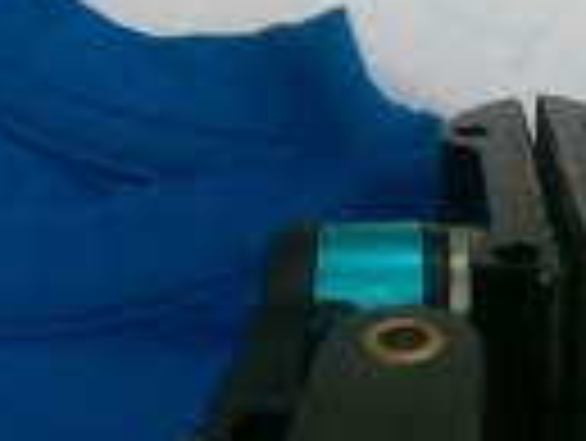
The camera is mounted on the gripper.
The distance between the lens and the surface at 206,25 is 153 millimetres.
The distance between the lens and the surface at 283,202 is 122 millimetres.
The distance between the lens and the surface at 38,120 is 144 millimetres.
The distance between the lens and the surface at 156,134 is 136 millimetres.
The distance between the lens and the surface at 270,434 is 77 millimetres.
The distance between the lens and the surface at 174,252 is 122 millimetres.
